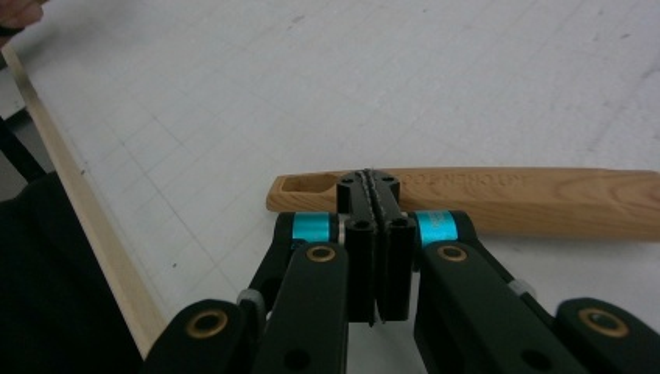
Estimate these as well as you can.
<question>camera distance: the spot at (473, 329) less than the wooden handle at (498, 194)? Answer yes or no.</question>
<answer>yes</answer>
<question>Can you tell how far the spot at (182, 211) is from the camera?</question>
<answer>approx. 15.5 cm</answer>
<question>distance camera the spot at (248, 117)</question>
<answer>approx. 18.1 cm</answer>
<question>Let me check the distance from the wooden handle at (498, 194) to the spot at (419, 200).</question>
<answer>approx. 2.1 cm</answer>
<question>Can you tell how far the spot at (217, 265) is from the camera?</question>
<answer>approx. 13.3 cm</answer>
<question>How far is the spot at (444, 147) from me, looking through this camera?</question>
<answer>approx. 13.5 cm</answer>
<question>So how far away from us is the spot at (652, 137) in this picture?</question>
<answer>approx. 11.4 cm</answer>
